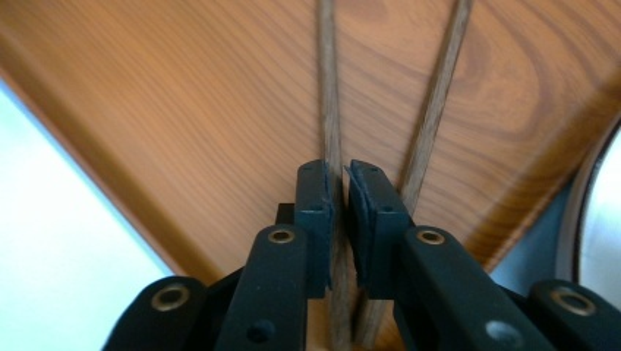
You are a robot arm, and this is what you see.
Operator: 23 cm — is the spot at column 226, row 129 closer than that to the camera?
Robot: yep
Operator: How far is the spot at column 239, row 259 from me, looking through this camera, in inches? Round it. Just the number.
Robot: 4
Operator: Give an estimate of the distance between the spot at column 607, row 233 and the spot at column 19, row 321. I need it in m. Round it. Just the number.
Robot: 0.20
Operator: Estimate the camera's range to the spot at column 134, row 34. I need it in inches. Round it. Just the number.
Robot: 5
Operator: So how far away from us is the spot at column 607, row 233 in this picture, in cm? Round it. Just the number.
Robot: 10
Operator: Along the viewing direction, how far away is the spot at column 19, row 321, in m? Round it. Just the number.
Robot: 0.11
